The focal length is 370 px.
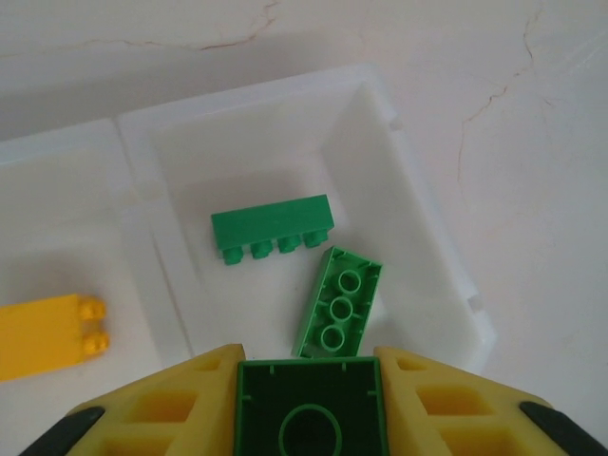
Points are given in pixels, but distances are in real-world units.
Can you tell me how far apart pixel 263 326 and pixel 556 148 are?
26.9 cm

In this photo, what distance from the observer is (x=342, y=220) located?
0.237 m

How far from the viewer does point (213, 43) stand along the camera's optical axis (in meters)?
0.258

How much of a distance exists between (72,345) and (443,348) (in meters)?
0.173

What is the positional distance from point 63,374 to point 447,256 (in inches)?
7.82

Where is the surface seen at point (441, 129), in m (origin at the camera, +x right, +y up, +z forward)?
(0.102, 0.073, 0.279)

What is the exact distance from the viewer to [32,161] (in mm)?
140

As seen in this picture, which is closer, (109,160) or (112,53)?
(109,160)

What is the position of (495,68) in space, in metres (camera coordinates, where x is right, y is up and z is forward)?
(0.157, 0.131, 0.305)

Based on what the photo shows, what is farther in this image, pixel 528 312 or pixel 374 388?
pixel 528 312

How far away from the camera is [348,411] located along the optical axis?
7.7 centimetres

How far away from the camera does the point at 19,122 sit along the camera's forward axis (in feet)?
0.703

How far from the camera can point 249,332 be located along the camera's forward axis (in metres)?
0.211

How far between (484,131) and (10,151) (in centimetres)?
29.4

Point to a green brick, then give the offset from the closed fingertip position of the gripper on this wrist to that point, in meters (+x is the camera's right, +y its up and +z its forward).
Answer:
(306, 420), offset (-0.001, -0.005, -0.016)

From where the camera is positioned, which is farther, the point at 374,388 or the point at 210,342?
the point at 210,342

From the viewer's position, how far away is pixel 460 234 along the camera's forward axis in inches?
10.22

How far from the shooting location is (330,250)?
0.698 ft
